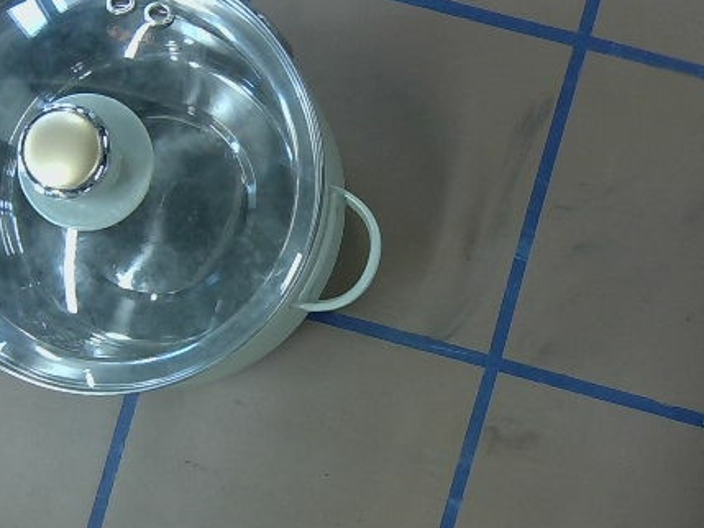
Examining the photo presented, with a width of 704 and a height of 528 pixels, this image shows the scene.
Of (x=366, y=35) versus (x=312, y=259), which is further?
(x=366, y=35)

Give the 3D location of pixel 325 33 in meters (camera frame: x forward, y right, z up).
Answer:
(0.554, -0.019, 0.165)

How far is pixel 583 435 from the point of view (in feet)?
1.725

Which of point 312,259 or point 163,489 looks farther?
point 163,489

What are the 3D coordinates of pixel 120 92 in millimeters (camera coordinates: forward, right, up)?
(456, -136, 101)

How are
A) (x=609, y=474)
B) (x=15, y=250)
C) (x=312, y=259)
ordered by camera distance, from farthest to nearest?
1. (x=609, y=474)
2. (x=15, y=250)
3. (x=312, y=259)

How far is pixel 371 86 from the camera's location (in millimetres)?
550

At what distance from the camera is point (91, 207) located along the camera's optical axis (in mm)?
377

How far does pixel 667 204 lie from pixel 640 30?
12.4 cm

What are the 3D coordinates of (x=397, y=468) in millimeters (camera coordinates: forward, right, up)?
(531, 33, -145)

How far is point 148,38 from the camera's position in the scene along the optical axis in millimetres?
450

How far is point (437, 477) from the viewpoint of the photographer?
52.9cm

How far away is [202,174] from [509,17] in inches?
10.07

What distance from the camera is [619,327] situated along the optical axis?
53.0 centimetres

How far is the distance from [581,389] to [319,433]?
0.619ft

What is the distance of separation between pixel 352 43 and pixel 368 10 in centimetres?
2.6

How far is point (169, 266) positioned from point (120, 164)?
81 millimetres

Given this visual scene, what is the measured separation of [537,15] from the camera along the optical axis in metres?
0.546

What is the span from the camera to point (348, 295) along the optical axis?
17.34 inches

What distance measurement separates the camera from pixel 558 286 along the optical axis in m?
0.534

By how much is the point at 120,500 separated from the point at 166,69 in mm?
304

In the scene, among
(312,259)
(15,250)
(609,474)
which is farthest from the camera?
(609,474)

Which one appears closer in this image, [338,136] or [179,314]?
[179,314]
